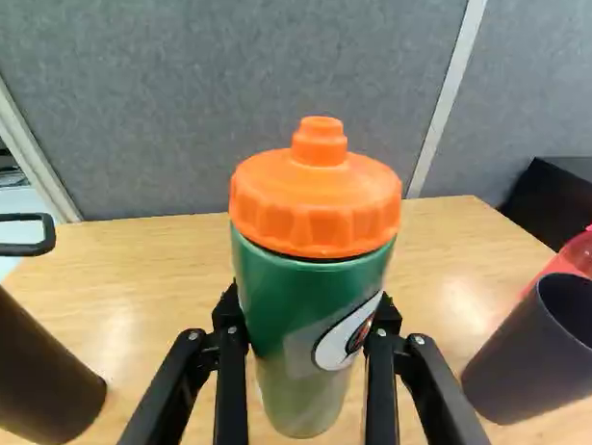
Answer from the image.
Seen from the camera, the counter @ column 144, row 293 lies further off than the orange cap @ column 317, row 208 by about 0.31 m.
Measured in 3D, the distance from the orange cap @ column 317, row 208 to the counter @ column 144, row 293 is 0.41 m.
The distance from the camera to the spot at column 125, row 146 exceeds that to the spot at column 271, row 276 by 0.40 m.
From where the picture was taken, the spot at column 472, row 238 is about 0.49 m away.
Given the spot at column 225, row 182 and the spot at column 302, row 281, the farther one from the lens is the spot at column 225, row 182.
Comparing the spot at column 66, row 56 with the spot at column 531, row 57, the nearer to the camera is the spot at column 66, row 56.
